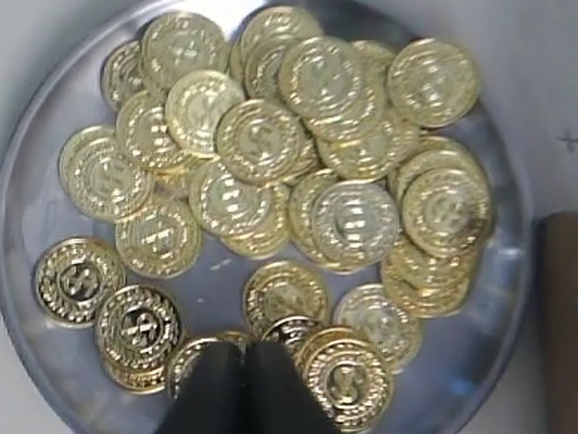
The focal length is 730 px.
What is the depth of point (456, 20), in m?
0.300
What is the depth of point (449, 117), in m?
0.278
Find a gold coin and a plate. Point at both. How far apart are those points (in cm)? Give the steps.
Gold coin: at (76, 273), depth ≈ 28.2 cm
Plate: at (447, 382), depth ≈ 27.3 cm
Offset across the image ≈ 14.5 cm
Depth offset = 28.2 − 27.3 = 0.9 cm
Straight-line distance = √(offset across the image² + depth offset²) = √(14.5² + 0.9²) = 14.5 cm
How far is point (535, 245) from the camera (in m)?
0.277
